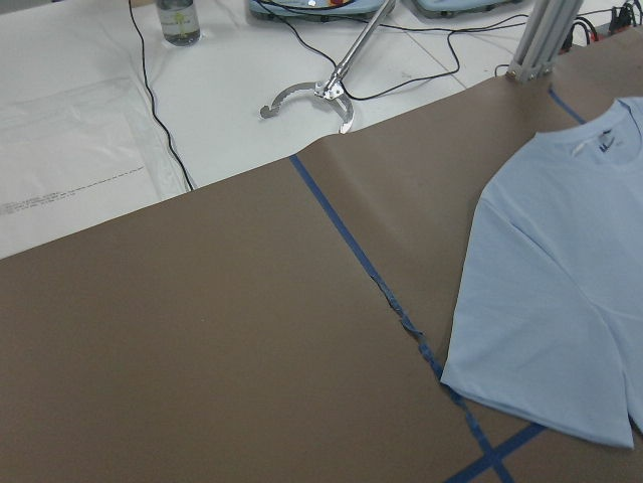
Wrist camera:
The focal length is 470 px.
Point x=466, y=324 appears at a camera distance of 48.1 cm.
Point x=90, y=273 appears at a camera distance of 49.3 cm.
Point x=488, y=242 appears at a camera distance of 53.8 cm.
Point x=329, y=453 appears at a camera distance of 40.8 cm.
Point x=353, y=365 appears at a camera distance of 45.2 cm.
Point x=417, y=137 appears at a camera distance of 62.8 cm.
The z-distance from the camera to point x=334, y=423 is 42.3 cm.
